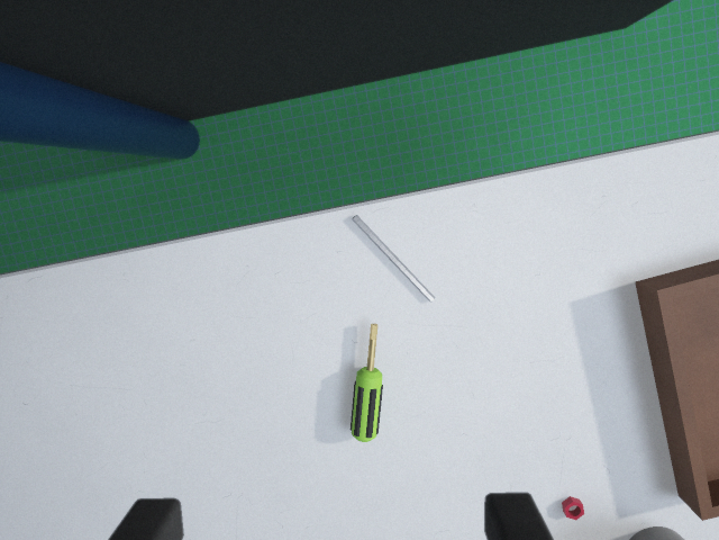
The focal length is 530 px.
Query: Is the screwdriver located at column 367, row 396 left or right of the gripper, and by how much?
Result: right: 0.3 inches
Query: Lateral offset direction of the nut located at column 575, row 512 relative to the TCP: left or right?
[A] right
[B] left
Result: [A] right
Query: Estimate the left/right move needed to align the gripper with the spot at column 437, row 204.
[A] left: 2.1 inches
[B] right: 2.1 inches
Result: [B] right: 2.1 inches
